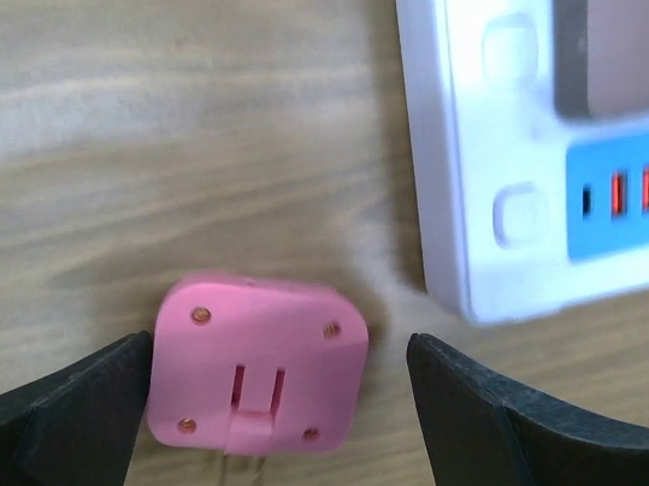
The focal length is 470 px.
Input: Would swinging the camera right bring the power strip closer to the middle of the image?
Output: yes
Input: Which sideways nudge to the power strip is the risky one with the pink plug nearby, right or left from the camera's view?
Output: left
